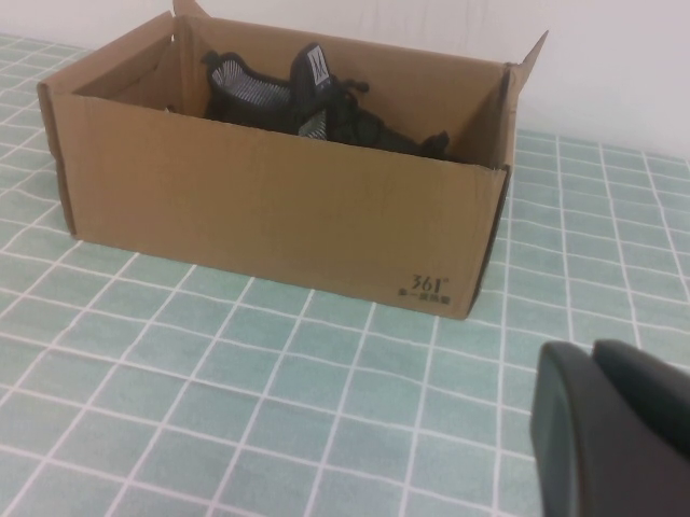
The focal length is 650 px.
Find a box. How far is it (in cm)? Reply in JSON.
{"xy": [389, 228], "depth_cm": 43.9}
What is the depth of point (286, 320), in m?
0.461
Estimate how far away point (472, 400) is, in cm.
41.1
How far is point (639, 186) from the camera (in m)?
0.666
